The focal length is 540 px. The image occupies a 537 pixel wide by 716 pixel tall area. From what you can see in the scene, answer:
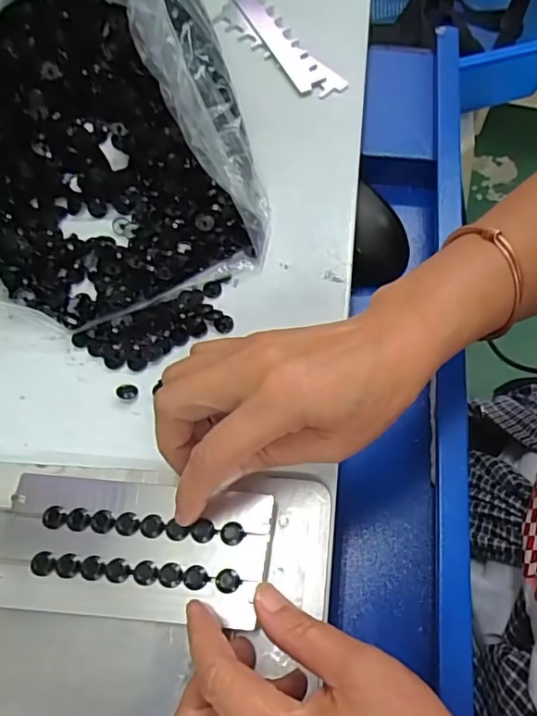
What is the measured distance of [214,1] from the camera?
47.1 centimetres

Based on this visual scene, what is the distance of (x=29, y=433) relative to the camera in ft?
1.04

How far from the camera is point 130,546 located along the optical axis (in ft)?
0.85

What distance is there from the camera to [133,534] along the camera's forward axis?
26.2 centimetres

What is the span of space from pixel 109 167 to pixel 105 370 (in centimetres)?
13.3

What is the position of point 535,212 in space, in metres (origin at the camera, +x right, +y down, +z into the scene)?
(0.143, -0.075, 0.281)

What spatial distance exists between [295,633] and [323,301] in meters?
0.19

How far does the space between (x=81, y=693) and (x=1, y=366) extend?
0.602ft

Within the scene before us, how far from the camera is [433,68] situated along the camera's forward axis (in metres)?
0.51

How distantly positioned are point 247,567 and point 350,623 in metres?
0.11

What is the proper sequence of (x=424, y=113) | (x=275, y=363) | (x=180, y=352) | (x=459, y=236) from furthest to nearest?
(x=424, y=113) → (x=180, y=352) → (x=459, y=236) → (x=275, y=363)

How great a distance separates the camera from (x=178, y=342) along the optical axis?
33.0cm

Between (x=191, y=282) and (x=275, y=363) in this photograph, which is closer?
(x=275, y=363)

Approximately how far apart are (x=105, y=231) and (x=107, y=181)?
0.03m

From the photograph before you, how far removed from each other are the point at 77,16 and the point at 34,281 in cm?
16.4

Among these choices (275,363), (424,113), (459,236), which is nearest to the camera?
(275,363)

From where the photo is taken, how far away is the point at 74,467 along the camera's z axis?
0.30 metres

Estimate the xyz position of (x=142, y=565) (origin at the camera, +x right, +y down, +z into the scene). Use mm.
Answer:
(-57, 98, 254)

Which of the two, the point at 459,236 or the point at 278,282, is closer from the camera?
the point at 459,236

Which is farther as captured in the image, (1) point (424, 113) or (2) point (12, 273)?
(1) point (424, 113)

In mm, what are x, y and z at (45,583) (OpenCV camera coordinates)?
(-100, 106, 257)

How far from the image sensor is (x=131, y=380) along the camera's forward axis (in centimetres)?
32.3

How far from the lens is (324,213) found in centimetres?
36.5
